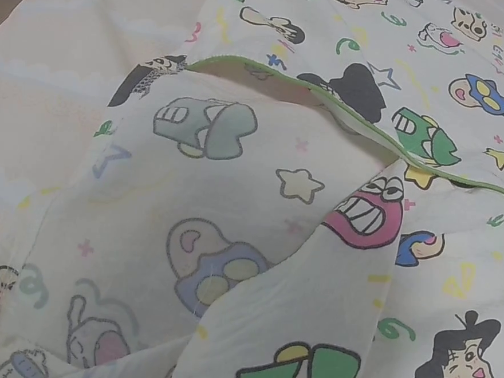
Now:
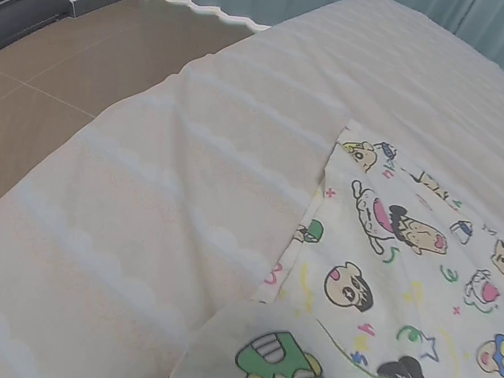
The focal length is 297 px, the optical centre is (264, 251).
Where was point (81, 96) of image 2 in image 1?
hidden
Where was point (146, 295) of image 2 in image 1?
[70, 77]
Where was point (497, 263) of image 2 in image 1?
[460, 28]
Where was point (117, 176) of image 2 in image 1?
[45, 17]
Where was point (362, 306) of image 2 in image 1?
[291, 41]
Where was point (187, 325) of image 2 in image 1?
[108, 84]
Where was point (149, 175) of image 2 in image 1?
[72, 6]
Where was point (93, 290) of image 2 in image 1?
[25, 91]
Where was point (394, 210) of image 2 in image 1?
out of view
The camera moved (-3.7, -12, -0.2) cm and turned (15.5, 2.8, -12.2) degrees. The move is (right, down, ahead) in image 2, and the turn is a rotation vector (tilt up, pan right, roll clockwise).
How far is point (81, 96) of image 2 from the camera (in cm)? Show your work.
Match in image 1: hidden, so can't triangulate
Depth by eye ~ 83.8 cm
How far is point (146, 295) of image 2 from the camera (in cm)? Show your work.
Match in image 1: (70, 77)
Lens distortion: too large to triangulate
Depth by eye ~ 17.6 cm
